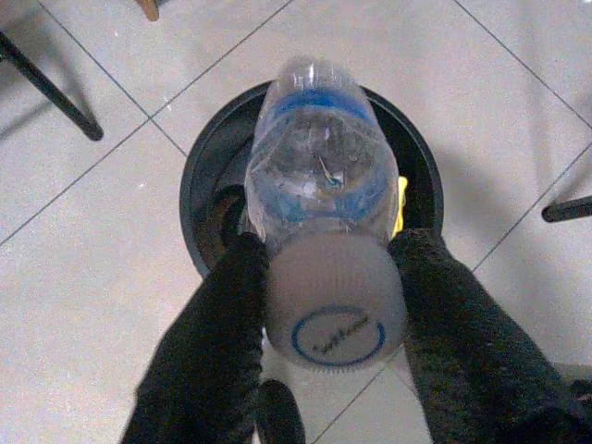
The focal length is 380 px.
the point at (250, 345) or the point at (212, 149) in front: The point at (250, 345)
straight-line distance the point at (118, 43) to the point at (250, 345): 70cm
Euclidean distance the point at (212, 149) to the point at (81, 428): 49cm
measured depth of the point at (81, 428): 55cm
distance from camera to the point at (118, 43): 62cm
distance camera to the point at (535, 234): 63cm
